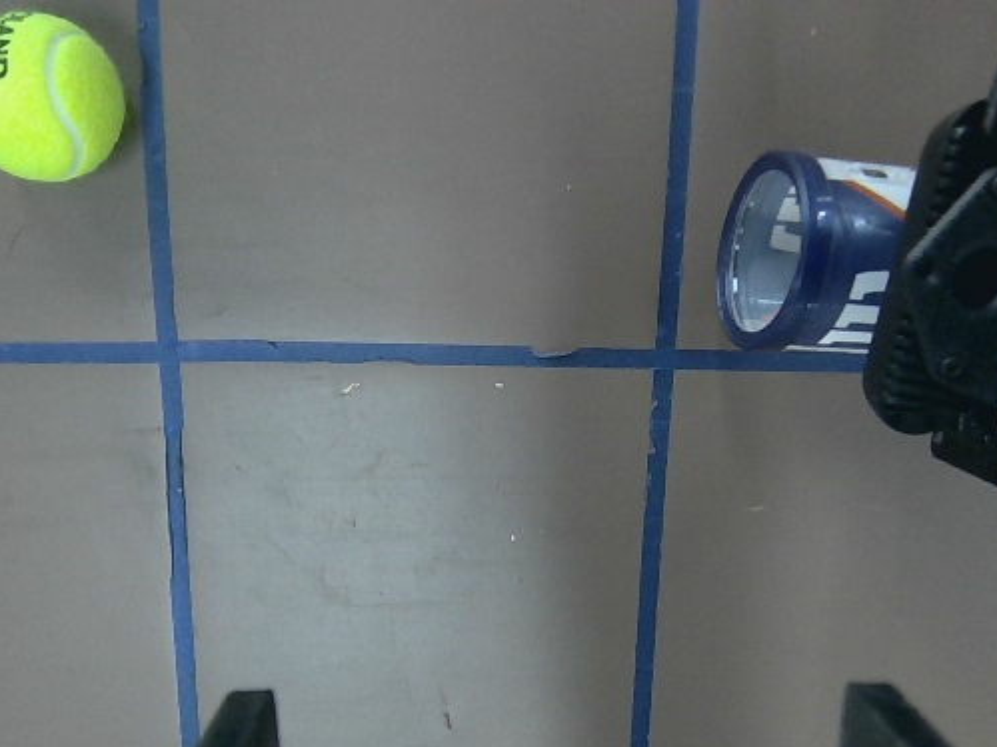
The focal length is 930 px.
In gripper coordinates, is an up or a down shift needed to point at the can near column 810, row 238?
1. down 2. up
2
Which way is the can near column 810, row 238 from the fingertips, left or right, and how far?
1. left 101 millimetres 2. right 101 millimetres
2
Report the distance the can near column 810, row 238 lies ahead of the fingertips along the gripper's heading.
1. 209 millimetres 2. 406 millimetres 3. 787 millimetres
1
